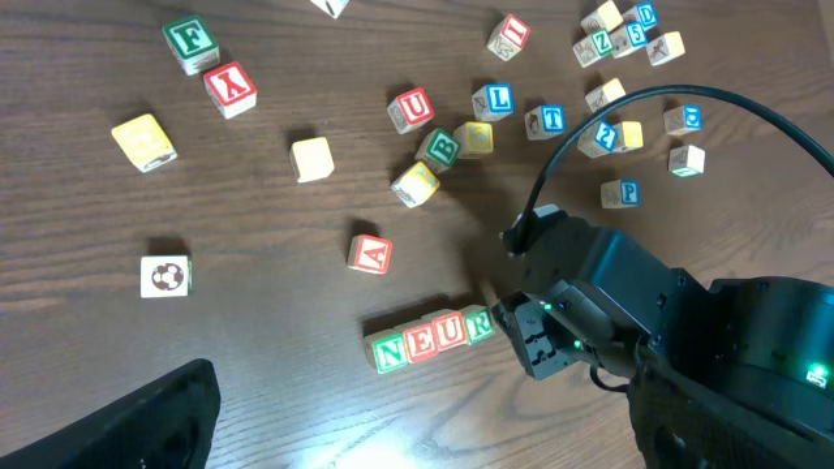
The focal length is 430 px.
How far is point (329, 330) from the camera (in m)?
0.387
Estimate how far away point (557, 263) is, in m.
0.255
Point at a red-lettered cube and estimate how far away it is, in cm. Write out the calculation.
Position in the image: (230, 86)
Endpoints: (212, 98), (251, 79)
Span in pixels = sqrt((251 - 212)^2 + (98 - 79)^2) = 43 px
Actual span: about 3.4 cm
Distance = focal length * actual span / span in pixels = 430 * 3.4 / 43 = 34.0 cm
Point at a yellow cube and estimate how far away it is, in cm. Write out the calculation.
Position in the image: (415, 184)
Endpoints: (400, 199), (430, 173)
Span in pixels = sqrt((430 - 400)^2 + (199 - 173)^2) = 40 px
Actual span: about 3.8 cm
Distance = focal length * actual span / span in pixels = 430 * 3.8 / 40 = 40.9 cm
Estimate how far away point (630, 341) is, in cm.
23.9
